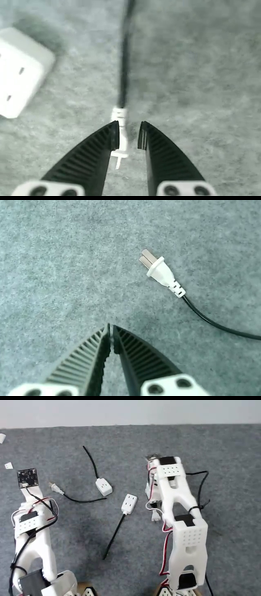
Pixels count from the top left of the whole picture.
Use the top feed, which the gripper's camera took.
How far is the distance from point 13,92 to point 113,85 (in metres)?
0.06

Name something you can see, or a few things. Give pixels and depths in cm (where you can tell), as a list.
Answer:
- white plug [121,139]
- nearby outlet socket [20,78]: 11.4 cm

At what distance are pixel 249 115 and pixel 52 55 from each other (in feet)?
0.48

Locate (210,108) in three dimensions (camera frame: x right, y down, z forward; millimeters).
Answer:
(60, 9, 135)

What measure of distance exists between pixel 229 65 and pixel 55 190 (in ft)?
0.38

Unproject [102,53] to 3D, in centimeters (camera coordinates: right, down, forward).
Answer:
(-1.7, -2.7, 11.9)

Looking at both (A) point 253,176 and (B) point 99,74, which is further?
(A) point 253,176

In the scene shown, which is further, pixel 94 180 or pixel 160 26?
pixel 160 26

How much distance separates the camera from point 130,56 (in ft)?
0.39

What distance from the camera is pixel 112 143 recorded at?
0.378 feet

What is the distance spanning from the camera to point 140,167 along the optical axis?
174 mm

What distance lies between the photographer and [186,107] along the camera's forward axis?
5.33 inches

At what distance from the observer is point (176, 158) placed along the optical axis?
9.5cm

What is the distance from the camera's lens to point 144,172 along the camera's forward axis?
17.8 cm

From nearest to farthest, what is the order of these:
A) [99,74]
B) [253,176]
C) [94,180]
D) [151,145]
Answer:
[94,180] < [151,145] < [99,74] < [253,176]

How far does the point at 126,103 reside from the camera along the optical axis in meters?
0.14

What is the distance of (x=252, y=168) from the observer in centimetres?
16.9

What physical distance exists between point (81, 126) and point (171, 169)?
91 mm
